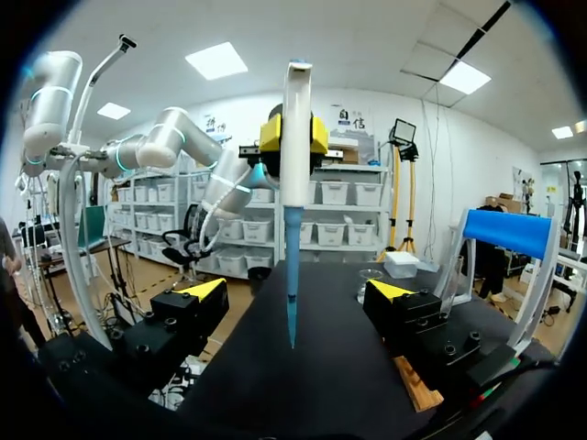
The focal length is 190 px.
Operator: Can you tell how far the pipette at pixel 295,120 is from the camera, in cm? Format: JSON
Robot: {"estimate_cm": 14.2}
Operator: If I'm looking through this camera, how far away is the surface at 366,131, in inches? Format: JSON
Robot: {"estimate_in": 90.9}
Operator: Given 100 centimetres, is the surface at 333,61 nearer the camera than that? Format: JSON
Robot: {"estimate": false}
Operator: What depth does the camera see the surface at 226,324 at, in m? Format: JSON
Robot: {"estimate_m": 1.335}
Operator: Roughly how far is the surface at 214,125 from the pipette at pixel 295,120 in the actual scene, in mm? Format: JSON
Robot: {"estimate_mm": 3044}
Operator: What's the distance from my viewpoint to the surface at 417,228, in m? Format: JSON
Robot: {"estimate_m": 2.286}
